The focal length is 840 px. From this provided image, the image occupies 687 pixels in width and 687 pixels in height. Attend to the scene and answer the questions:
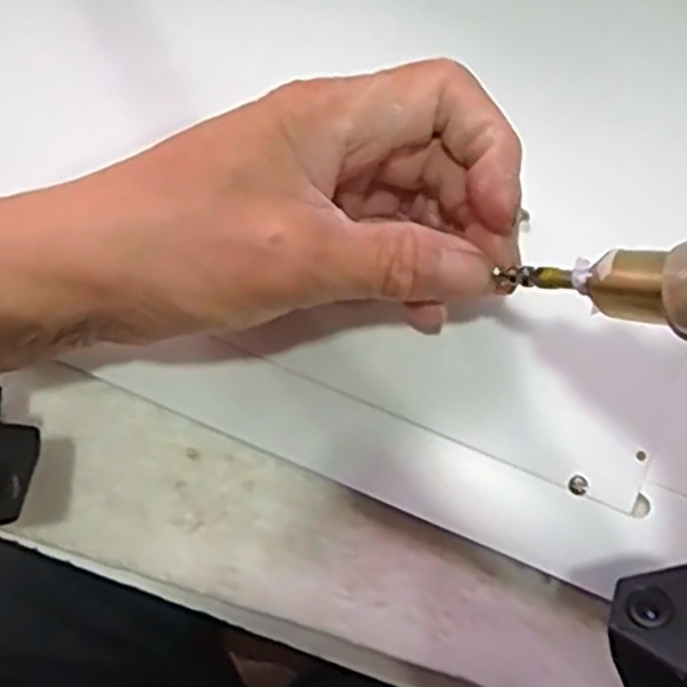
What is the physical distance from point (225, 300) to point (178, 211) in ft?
0.09

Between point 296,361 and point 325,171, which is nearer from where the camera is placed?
point 325,171

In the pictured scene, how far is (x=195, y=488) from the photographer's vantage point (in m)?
0.31

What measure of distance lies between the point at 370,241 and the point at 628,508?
12.8cm

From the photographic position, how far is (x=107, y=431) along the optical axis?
1.026 feet

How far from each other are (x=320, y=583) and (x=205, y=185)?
144 mm

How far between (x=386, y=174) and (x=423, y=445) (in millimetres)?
92

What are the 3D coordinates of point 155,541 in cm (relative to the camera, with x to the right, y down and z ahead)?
(-6.4, 6.8, 30.5)

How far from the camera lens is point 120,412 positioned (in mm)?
314

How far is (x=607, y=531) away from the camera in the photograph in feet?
0.92

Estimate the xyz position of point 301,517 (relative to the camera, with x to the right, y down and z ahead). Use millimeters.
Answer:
(-14, 60, 300)

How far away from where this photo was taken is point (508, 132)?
0.24 metres

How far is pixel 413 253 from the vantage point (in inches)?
9.76

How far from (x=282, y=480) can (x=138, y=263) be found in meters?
0.11

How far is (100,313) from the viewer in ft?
0.79

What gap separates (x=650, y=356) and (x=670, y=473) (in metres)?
0.04

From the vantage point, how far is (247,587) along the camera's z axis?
0.982ft

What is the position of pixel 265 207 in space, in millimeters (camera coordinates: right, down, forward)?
(-21, -38, 232)

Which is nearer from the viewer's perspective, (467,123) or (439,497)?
(467,123)

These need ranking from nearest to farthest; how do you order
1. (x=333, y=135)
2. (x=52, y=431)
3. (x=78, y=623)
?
(x=333, y=135) → (x=52, y=431) → (x=78, y=623)

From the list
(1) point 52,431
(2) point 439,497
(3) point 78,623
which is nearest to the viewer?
(2) point 439,497

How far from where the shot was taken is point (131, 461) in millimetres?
309

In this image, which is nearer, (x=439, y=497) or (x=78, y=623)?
(x=439, y=497)
